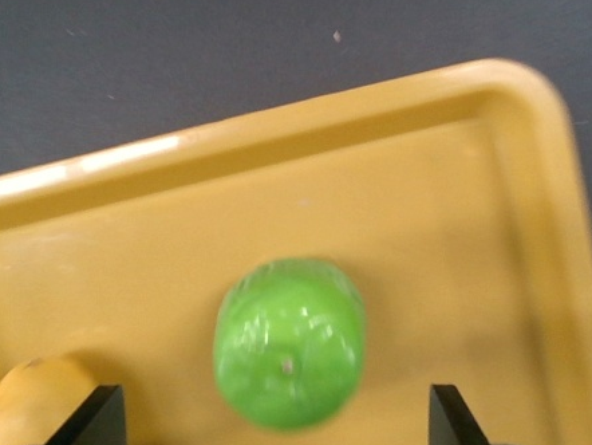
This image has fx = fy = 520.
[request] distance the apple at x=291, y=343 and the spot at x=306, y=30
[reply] approx. 156 millimeters
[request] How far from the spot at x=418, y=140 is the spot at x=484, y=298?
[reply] approx. 87 millimeters
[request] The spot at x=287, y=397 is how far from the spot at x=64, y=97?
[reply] approx. 184 millimeters
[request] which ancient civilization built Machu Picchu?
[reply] the Inca
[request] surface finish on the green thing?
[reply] smooth and glossy
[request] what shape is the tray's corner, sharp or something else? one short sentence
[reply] The tray's corner is rounded.
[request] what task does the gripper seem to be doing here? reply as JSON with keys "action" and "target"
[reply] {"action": "picking up or placing", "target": "green object on the tray"}
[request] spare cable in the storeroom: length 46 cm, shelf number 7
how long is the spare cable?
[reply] 46 cm
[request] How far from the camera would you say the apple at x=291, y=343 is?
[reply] approx. 191 millimeters
